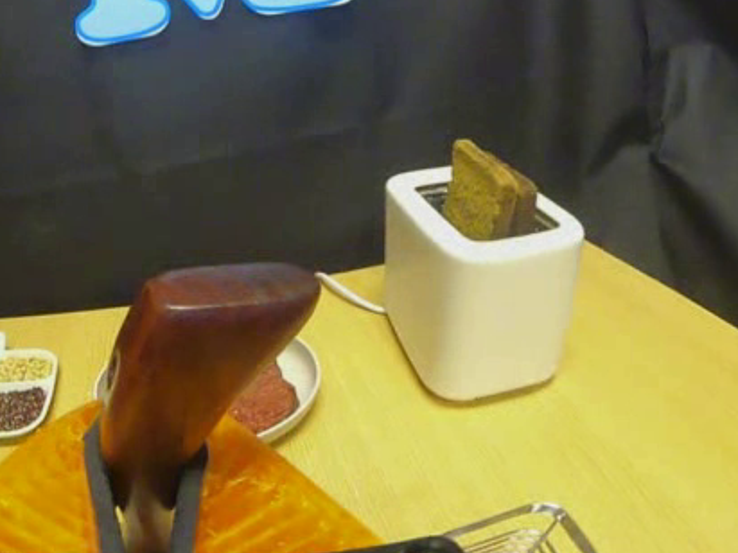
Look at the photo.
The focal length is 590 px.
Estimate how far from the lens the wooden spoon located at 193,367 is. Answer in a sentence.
The wooden spoon located at 193,367 lies at roughly 89 mm from the camera.
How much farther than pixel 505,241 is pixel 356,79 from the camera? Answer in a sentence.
Behind pixel 505,241, at a greater camera distance, sits pixel 356,79, by 294 mm.
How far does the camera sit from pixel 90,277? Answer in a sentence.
Judging by eye, pixel 90,277 is 701 mm from the camera.
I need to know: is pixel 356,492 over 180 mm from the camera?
yes
